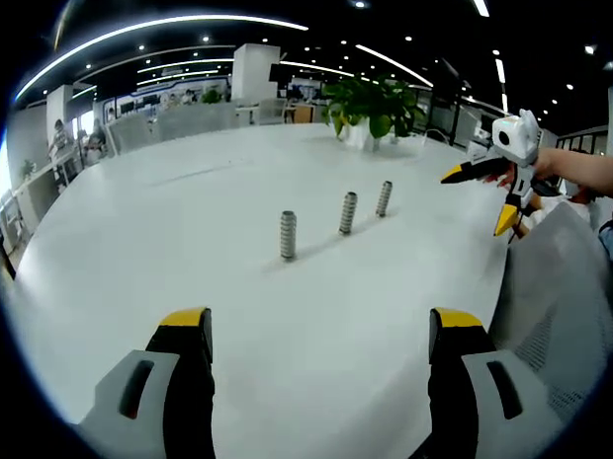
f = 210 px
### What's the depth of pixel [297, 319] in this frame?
~17.5cm.

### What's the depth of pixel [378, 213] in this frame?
~32.3cm.

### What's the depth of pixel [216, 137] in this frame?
~80.8cm.

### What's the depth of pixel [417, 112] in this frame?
~55.9cm.

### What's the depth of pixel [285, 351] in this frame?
~14.8cm.

